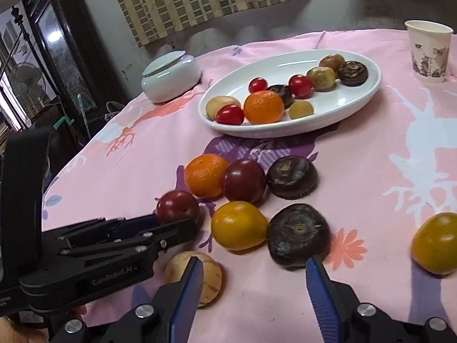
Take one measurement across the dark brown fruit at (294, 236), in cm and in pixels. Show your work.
Actual size ≈ 4.4 cm
Edges: (268, 248), (327, 223)
Apparent size = √((327 - 268)² + (248 - 223)²) = 64 px
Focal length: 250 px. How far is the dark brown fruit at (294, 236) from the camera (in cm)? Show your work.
Distance from the camera = focal length · actual size / apparent size = 250 · 4.4 / 64 = 17.2 cm
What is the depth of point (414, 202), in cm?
17.0
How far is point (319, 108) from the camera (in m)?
0.287
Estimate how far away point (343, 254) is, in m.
0.165
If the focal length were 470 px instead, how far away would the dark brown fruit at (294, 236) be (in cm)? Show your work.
Distance from the camera = focal length · actual size / apparent size = 470 · 4.4 / 64 = 32.3 cm
